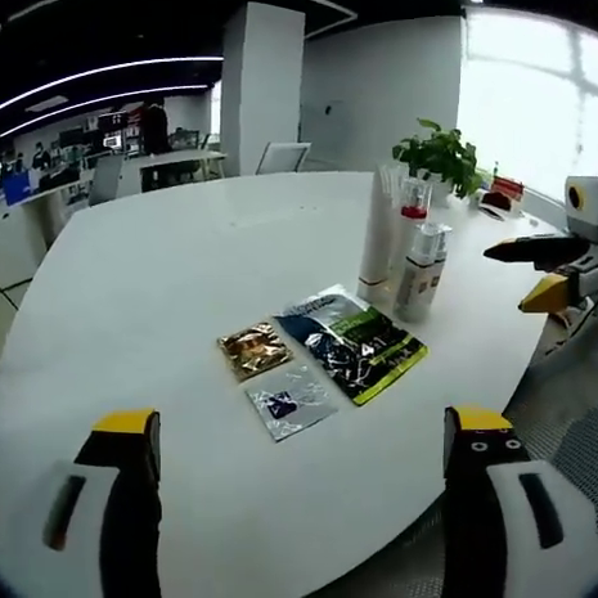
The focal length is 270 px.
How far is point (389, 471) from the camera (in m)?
0.173
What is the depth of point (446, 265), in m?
0.482
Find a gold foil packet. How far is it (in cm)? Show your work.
Position in the image: (253, 350)
Opposite edges: (229, 360), (280, 338)
Size in pixels = √((280 - 229)² + (360 - 338)²) = 56 px
Actual size ≈ 6.1 cm
Depth = focal length · actual size / size in pixels = 270 · 6.1 / 56 = 29.4 cm
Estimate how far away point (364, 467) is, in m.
0.177
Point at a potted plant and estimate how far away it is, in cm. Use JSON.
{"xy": [437, 160], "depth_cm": 84.3}
